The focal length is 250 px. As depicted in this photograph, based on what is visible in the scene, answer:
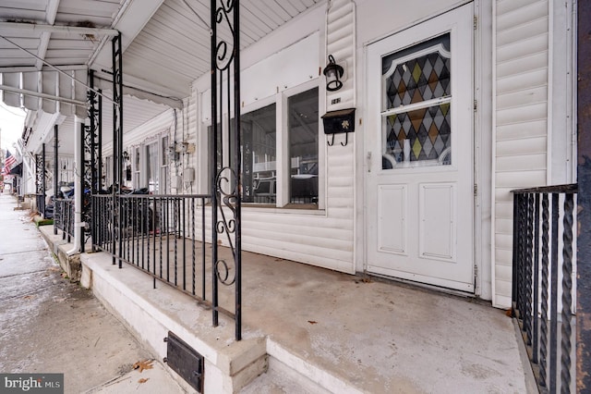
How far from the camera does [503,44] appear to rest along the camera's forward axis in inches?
74.3

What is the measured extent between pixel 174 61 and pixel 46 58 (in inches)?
61.5

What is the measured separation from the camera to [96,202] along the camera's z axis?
345 cm

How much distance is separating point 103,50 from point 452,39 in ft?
13.3

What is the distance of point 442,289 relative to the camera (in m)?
2.18

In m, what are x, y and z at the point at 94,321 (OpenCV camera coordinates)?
(-1.96, 1.21, 2.47)

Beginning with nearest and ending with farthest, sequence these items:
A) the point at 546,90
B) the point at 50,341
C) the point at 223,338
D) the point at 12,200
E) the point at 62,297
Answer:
the point at 223,338
the point at 546,90
the point at 50,341
the point at 62,297
the point at 12,200

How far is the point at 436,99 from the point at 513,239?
4.23 feet

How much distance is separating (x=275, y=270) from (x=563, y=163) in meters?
2.53

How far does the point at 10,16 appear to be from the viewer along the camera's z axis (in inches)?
95.1

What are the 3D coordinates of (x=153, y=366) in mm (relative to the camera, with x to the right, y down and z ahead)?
(-1032, 1233, 1842)

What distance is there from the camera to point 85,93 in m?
3.72

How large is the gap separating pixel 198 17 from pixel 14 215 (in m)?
14.0

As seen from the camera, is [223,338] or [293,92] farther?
[293,92]

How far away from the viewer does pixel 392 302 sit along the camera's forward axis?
2.00 m

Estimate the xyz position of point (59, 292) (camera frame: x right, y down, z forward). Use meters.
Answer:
(-2.91, 1.18, 3.12)

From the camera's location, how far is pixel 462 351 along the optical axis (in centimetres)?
138

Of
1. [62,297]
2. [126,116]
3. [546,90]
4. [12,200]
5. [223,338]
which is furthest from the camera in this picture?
[12,200]

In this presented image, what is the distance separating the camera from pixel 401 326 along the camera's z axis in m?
1.64

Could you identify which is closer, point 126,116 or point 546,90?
point 546,90

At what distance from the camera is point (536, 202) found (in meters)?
1.19

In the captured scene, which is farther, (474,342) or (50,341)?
(50,341)

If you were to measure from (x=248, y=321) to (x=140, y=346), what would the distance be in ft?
3.70
